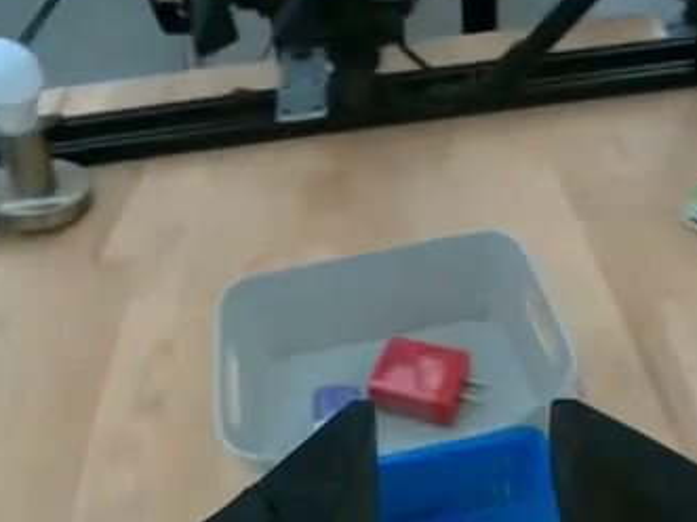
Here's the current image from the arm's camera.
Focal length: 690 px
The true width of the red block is 6 cm.
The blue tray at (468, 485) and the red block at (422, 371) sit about 8 cm from each other.
